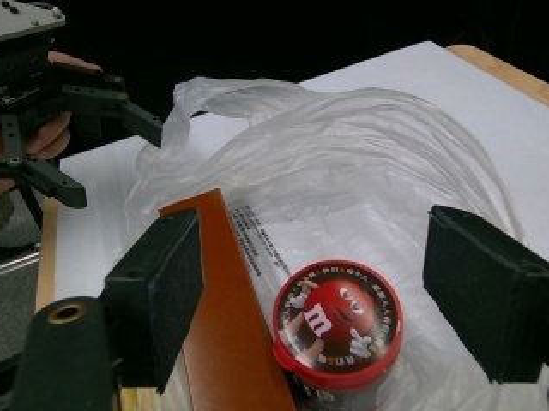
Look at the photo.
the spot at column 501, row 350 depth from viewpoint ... 7.0 cm
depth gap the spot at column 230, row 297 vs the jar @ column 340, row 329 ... 4.6 cm
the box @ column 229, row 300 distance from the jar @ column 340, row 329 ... 7.3 cm
